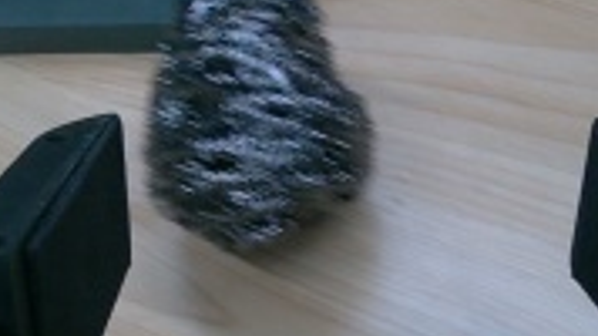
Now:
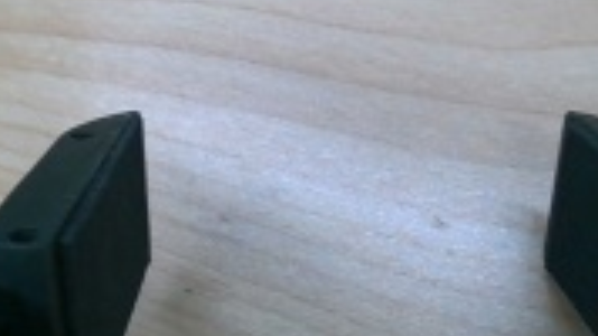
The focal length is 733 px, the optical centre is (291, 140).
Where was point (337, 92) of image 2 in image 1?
[533, 115]
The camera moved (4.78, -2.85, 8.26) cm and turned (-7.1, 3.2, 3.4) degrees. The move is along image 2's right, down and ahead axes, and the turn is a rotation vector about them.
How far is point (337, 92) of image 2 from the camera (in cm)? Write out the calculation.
Match in image 1: (533, 115)
Lens distortion: small
Corrected for the turn = (533, 115) rotated by (7.1, -3.2, -3.4) degrees = (487, 11)
Disparity in x = 487 - 337 = 150 px
Pixels from centre = 487 - 291 = 196 px
Depth = (focal length · move right - pixels from centre · move ahead) / disparity = (733 · 4.78 - 196 · 8.26) / 150 = (3503.74 - 1618.96) / 150 = 1884.78 / 150 = 12.6 cm
